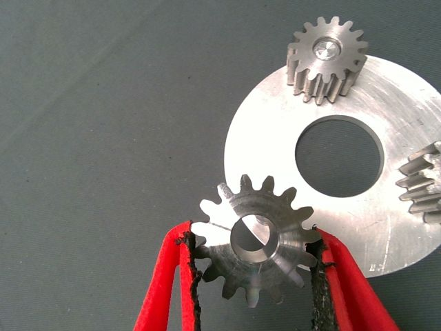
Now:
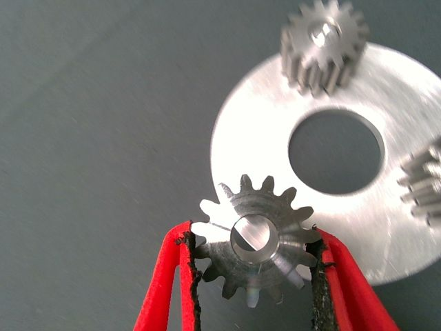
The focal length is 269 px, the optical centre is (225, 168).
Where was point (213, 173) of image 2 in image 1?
[227, 178]
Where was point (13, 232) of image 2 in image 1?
[39, 236]
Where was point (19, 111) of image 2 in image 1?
[38, 121]
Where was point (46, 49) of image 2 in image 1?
[61, 62]
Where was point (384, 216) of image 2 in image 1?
[384, 215]
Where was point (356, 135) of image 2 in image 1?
[357, 140]
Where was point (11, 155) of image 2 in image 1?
[33, 163]
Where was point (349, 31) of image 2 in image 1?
[349, 47]
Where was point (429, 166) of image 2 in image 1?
[424, 169]
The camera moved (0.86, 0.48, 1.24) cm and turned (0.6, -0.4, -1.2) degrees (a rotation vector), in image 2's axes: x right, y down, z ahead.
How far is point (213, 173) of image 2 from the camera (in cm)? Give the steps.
Match in image 1: (227, 178)
Lens distortion: small
With the camera's turn undone = (227, 178) rotated by (-0.6, 0.4, 1.2) degrees = (229, 181)
Parallax in x = 229 - 213 = 16 px
Pixels from centre = 229 - 225 = 4 px
Depth = (focal length * move right - pixels from centre * move ahead) / parallax = (269 * 0.86 - 4 * 1.24) / 16 = (231.34 - 4.96) / 16 = 226.38 / 16 = 14.1 cm
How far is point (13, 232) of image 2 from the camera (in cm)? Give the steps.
Match in image 1: (39, 236)
Lens distortion: small
With the camera's turn undone = (39, 236) rotated by (-0.6, 0.4, 1.2) degrees = (40, 235)
Parallax in x = 40 - 13 = 27 px
Pixels from centre = 40 - 225 = -185 px
Depth = (focal length * move right - pixels from centre * move ahead) / parallax = (269 * 0.86 - (-185) * 1.24) / 27 = (231.34 - (-229.4)) / 27 = 460.74 / 27 = 17.1 cm
